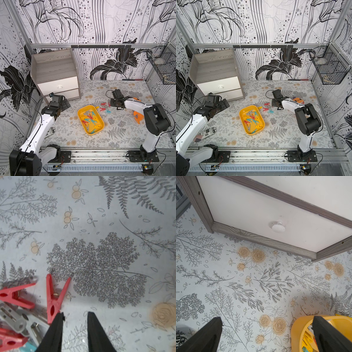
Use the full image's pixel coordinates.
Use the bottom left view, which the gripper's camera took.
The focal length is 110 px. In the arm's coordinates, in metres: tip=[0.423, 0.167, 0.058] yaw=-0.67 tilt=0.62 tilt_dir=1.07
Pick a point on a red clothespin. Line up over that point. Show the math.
Red clothespin: at (55, 299)
Where the gripper would land: (79, 305)
Gap right in the image ≈ -0.030 m
Gap up in the image ≈ 0.007 m
Image right, in the arm's axes = (cos(yaw), sin(yaw)) = (cos(-0.67), sin(-0.67)) = (0.784, -0.621)
Image up, in the arm's axes = (-sin(yaw), cos(yaw)) = (0.621, 0.784)
Move = gap right × image right + gap up × image up = -0.030 × (0.784, -0.621) + 0.007 × (0.621, 0.784) = (-0.019, 0.024) m
Goal = tip + move = (0.423, 0.167) + (-0.019, 0.024) = (0.404, 0.191) m
Length of the move = √((-0.019)² + 0.024²) = 0.031 m
Lined up already (within 0.02 m)? 0.031 ≥ 0.02, so no
